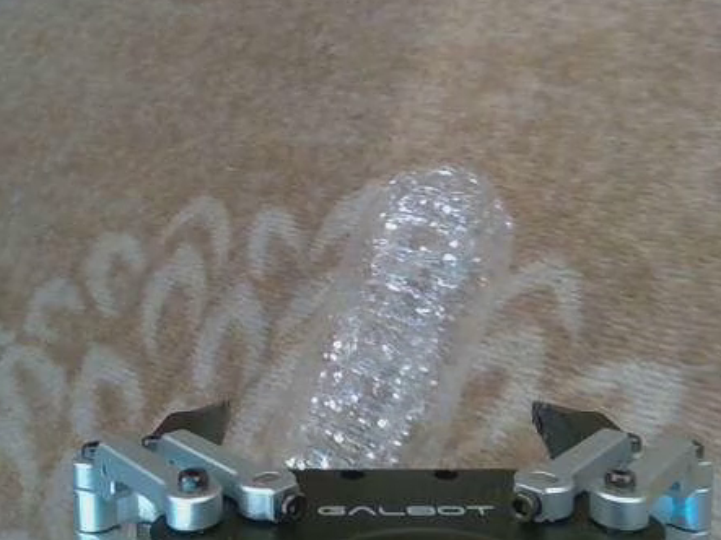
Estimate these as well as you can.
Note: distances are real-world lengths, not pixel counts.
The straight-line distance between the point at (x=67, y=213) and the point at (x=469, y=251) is 9.6 inches.
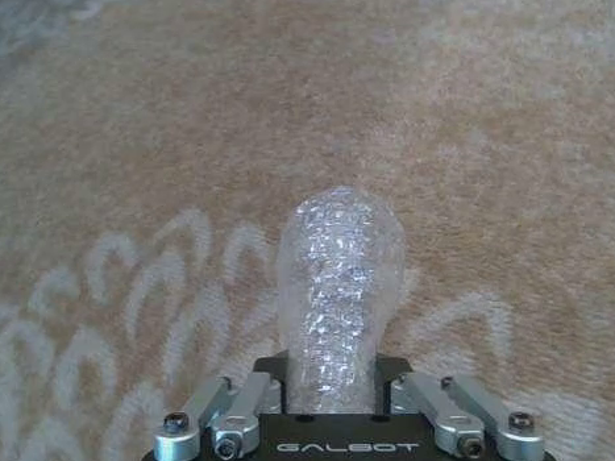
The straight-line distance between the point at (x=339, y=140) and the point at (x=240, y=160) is 2.7 inches.
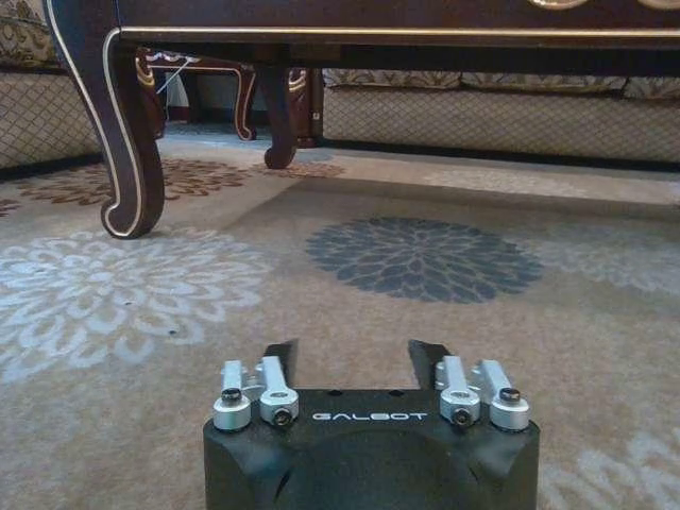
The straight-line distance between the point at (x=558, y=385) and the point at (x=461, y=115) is 56.4 inches.
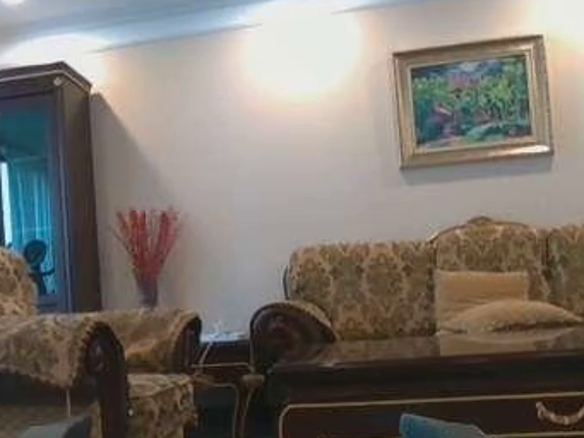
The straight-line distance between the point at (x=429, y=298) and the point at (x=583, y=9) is 70.7 inches.
